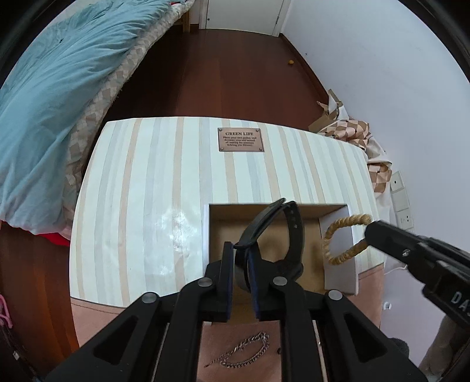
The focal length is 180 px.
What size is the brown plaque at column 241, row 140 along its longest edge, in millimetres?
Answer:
Around 75 mm, longest side.
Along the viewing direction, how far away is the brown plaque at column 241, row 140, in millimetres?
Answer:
It's 290 mm away.
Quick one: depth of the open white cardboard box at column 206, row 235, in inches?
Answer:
Roughly 7 in from the viewpoint.
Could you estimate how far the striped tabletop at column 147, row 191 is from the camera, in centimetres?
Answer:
Its depth is about 24 cm.
